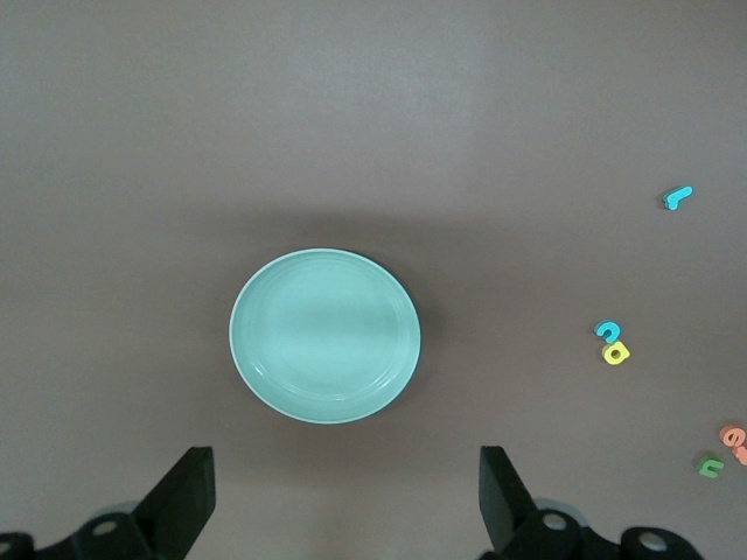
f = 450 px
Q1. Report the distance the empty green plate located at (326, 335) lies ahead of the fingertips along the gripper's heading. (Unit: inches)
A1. roughly 12.7 inches

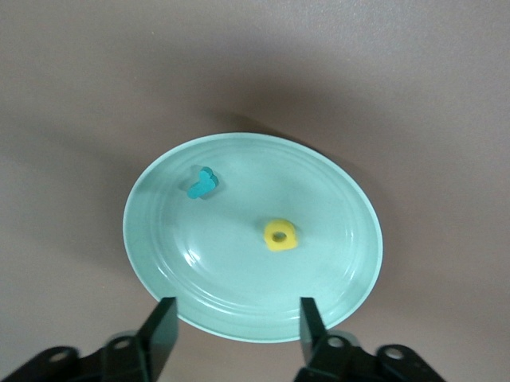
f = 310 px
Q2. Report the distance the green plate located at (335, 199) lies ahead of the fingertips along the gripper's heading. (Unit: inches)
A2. roughly 2.5 inches

